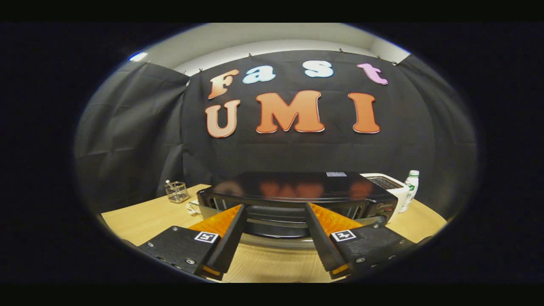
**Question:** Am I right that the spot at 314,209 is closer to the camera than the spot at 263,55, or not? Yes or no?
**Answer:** Yes.

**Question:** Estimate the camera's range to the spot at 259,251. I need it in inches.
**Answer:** Somewhere near 9.5 inches.

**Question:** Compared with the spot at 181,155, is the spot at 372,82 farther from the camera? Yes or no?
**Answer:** No.

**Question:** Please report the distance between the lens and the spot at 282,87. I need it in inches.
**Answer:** About 27.6 inches from the camera.

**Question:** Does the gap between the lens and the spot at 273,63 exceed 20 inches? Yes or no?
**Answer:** Yes.

